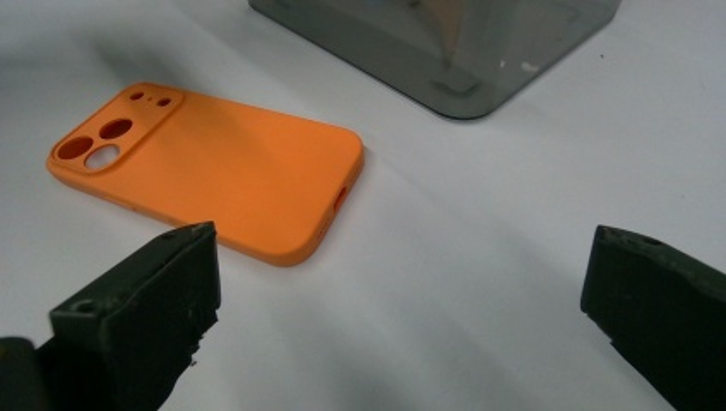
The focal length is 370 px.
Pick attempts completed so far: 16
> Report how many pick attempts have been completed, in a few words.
16 pick attempts
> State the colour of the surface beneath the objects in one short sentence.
The surface is white.
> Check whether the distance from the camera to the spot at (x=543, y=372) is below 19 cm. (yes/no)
Yes.
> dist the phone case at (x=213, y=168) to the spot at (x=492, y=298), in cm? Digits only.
13.3
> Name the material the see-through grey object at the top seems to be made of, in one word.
Plastic
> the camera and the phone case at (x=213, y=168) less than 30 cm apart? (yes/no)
Yes.
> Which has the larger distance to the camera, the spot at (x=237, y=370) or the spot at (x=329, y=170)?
spot at (x=329, y=170)
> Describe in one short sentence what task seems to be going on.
The gripper seems to be getting ready to pick up an orange phone case.
